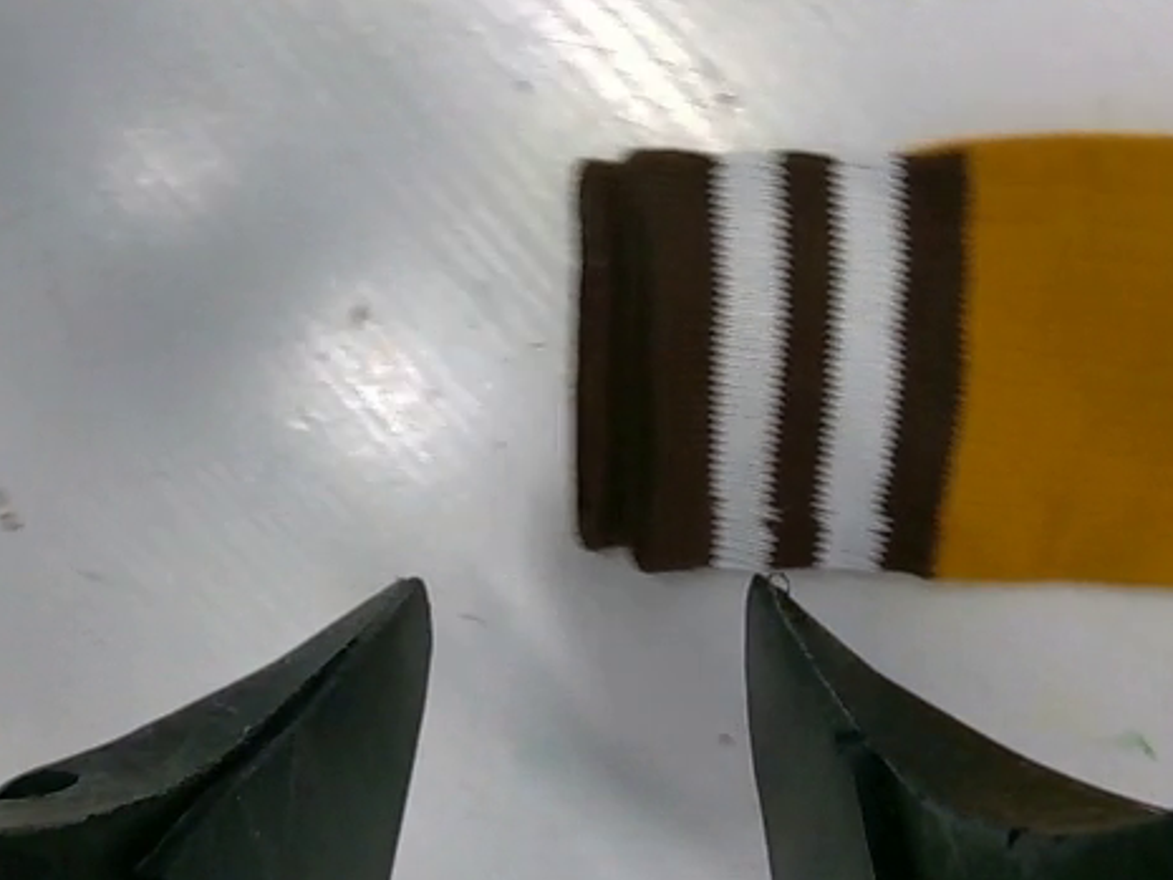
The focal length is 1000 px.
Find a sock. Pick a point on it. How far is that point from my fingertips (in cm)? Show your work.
Where the fingertips would meet: pixel (582, 610), depth: about 14.9 cm
Sock: pixel (1078, 354), depth: about 17.5 cm
Forward = object depth - fingertip depth = 17.5 - 14.9 = 2.6 cm
Right of the fingertips: about 8.7 cm
Down from the fingertips: about -4.2 cm
Total distance = sqrt(forward^2 + right^2 + down^2) = sqrt(2.6^2 + 8.7^2 + (-4.2)^2) = 10.0 cm
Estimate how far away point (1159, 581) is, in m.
0.178
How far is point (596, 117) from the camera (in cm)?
17.6
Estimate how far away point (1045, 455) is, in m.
0.177
